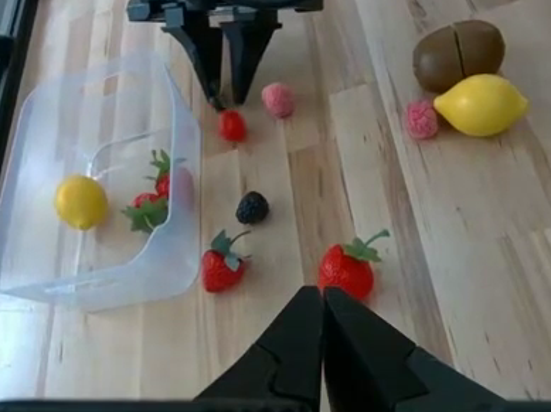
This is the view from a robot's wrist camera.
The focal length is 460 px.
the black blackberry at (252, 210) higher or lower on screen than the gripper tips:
Higher.
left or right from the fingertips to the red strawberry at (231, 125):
Left.
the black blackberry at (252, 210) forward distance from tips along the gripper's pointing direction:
0.238 metres.
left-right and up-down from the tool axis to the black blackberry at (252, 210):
Left by 0.037 metres, down by 0.049 metres.
